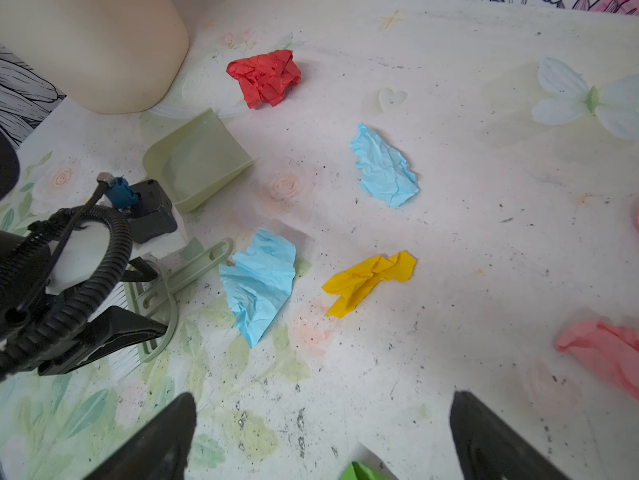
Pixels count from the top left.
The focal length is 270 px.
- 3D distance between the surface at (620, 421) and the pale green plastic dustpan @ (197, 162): 45.6 cm
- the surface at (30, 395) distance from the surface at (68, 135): 39.1 cm
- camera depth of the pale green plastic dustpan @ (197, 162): 36.3 cm
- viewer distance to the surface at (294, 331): 24.0 cm
